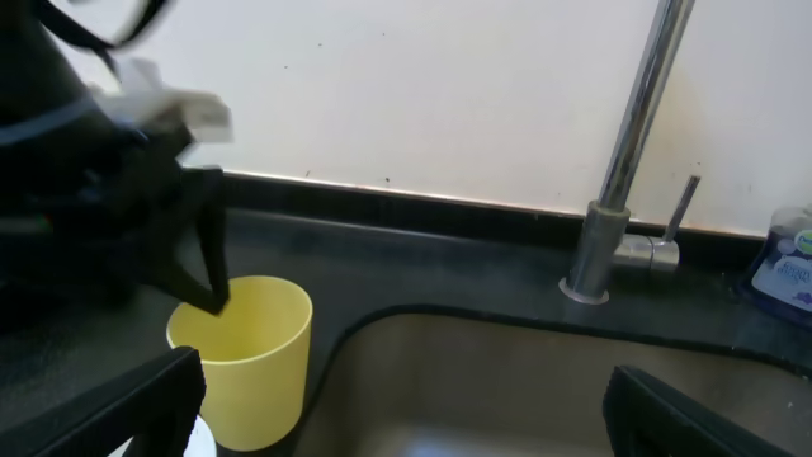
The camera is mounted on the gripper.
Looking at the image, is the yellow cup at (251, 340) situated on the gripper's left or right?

Left

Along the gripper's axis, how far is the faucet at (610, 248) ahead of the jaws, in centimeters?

26.1 centimeters

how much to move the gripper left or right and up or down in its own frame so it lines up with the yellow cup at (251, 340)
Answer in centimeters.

10.6 centimeters to the left; 12.3 centimeters down

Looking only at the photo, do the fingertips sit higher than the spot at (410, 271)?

No

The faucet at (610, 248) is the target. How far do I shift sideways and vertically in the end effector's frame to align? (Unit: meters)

0.186 meters to the right; 0.120 meters down

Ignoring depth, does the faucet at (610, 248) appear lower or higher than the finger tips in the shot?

Higher

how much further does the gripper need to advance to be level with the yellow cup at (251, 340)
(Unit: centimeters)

13.7 centimeters

